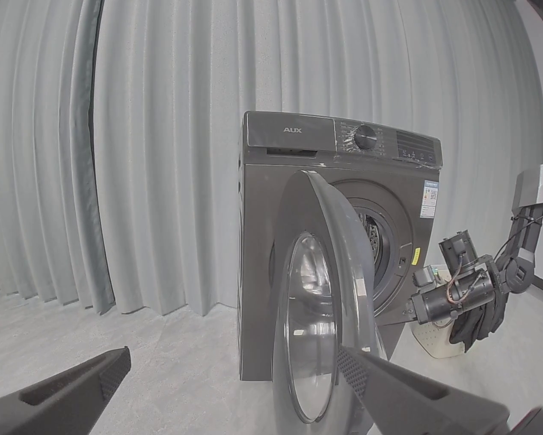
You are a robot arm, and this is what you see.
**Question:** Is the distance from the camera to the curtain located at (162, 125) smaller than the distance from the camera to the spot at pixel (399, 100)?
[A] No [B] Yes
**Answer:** [B] Yes

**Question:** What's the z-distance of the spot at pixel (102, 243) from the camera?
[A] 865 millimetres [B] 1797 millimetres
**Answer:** [A] 865 millimetres

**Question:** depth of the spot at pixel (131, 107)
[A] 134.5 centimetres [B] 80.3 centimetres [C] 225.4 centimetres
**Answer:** [B] 80.3 centimetres

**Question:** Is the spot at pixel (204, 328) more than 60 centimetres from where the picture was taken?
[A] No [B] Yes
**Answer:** [B] Yes

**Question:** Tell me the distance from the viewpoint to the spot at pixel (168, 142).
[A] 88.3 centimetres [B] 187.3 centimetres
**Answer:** [A] 88.3 centimetres

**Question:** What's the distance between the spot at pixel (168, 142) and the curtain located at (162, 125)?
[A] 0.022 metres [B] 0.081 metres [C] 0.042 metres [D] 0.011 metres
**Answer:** [B] 0.081 metres

